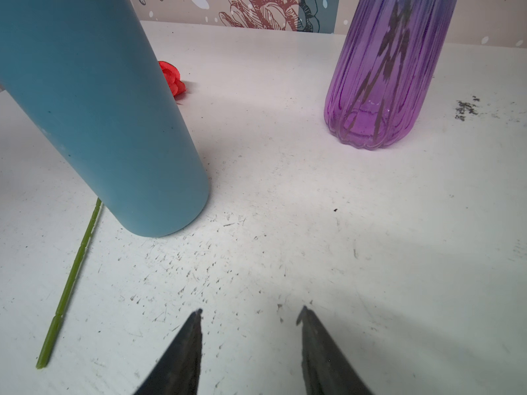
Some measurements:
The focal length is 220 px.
[request] Looking at the wrist feed, should the fingers be moved up or down to point at the matte blue vase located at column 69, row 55?
[reply] up
[request] need to line the fingers up with the matte blue vase, which way, left or right?
[reply] left
[request] From the fingertips, how far forward (along the gripper axis) is the matte blue vase? Round it.
[reply] roughly 7 cm
